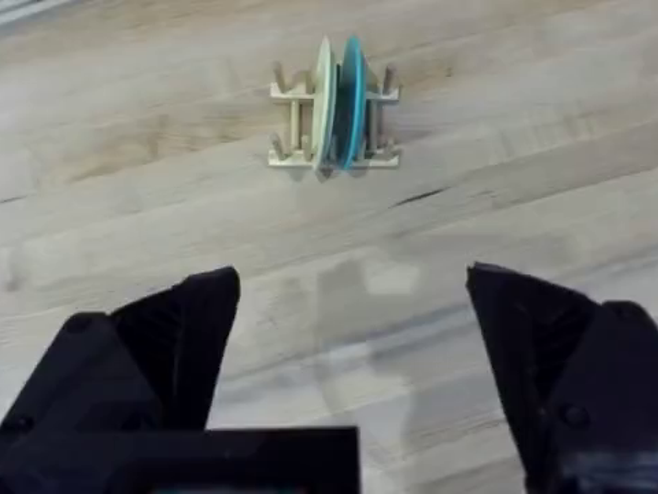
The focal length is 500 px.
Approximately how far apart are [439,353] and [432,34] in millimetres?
324

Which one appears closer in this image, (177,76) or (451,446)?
(451,446)

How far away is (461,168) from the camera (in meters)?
0.498

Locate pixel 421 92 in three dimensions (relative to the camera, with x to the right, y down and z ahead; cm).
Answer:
(9.5, -15.8, 50.7)

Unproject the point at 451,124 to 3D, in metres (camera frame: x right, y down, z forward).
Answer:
(0.125, -0.125, 0.503)

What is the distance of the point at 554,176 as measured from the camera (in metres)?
0.494

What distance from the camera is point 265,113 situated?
20.06 inches

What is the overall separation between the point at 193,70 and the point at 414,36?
23.0 cm

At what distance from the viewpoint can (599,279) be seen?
1.579 ft

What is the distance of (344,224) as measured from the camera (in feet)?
1.623

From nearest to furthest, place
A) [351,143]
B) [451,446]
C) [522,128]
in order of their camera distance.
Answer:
[351,143] < [451,446] < [522,128]

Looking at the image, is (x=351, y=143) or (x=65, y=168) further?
(x=65, y=168)

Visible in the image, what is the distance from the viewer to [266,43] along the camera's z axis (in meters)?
0.518

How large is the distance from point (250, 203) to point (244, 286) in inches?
3.20

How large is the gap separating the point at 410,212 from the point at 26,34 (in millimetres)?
434

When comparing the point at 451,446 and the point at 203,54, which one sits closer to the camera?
the point at 451,446

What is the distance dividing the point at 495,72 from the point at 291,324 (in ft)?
1.081

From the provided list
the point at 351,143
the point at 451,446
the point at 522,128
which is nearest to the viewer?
the point at 351,143

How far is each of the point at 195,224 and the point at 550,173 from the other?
1.172ft

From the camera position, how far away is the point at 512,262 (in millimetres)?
486

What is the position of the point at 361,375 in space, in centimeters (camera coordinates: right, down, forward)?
(3.1, 12.2, 47.9)

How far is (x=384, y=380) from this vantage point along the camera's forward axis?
477mm

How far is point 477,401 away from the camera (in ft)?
1.550
